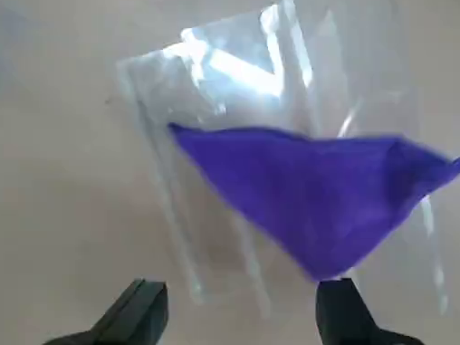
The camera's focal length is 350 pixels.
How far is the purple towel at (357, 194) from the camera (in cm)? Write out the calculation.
Real size ≈ 10.3 cm
Endpoints: (353, 265), (361, 137)
Size in pixels = √((361 − 353)² + (265 − 137)²) = 128 px
Depth = focal length × real size ÷ size in pixels = 350 × 10.3 ÷ 128 = 28.2 cm
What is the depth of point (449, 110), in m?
0.41
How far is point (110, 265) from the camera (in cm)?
42.8
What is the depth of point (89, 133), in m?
0.39
